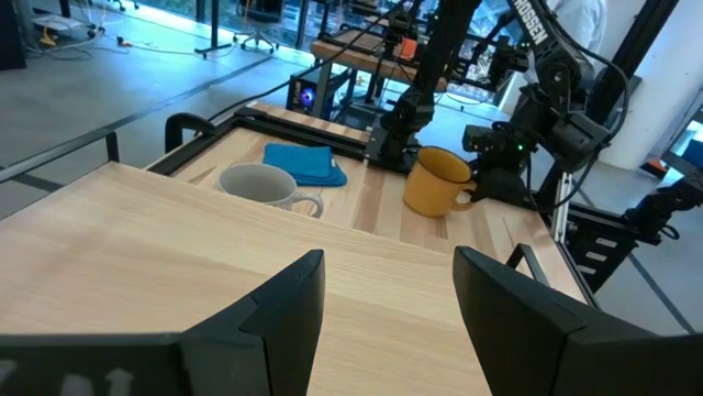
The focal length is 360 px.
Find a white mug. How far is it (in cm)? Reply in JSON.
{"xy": [257, 182], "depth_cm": 52.3}
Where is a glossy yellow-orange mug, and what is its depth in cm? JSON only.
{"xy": [428, 190], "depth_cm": 67.3}
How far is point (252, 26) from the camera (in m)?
4.71
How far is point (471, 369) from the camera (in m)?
0.26
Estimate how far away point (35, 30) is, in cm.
329.6
